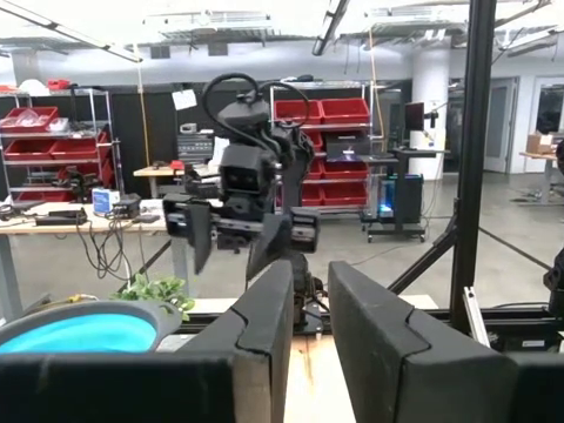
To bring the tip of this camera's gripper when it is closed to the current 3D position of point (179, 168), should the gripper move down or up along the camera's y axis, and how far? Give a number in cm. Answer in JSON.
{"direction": "up", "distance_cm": 51.1}

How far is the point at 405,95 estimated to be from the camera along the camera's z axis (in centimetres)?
499.5

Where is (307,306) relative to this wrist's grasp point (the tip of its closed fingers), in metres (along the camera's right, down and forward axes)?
(0.048, 0.194, 0.751)

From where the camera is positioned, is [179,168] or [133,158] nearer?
[179,168]

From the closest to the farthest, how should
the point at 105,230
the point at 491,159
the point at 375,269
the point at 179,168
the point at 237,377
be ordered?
the point at 237,377, the point at 105,230, the point at 375,269, the point at 179,168, the point at 491,159

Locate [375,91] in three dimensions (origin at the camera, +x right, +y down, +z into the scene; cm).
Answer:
(115.4, -149.1, 473.4)

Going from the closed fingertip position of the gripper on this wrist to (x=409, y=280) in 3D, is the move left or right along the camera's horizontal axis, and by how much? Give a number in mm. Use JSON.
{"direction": "right", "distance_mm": 262}

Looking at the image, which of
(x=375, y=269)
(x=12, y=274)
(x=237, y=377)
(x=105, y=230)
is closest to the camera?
(x=237, y=377)

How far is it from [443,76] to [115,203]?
4.331m

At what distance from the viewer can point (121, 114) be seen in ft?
15.541

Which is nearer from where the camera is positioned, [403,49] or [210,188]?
[210,188]

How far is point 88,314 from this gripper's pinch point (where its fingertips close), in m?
0.461

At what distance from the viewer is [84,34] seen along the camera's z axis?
13.933ft

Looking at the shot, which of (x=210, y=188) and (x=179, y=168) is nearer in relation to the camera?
(x=210, y=188)

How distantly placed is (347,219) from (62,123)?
12.238 feet

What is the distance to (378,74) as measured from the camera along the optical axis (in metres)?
5.043

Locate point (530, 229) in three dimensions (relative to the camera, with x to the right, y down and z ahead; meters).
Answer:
(2.807, 0.207, 4.303)

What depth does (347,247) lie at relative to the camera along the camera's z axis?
405.0 centimetres

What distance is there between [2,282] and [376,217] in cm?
359.7

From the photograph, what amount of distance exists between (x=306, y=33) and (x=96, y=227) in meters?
3.845

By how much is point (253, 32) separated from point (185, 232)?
497.8 centimetres

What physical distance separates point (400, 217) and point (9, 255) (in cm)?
355.7

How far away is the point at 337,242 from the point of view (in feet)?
13.883

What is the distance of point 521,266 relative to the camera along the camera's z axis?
334.4cm

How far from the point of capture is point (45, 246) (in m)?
4.073

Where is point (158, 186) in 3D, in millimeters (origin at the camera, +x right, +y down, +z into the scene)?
(-1504, -305, 4589)

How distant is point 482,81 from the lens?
74.2 cm
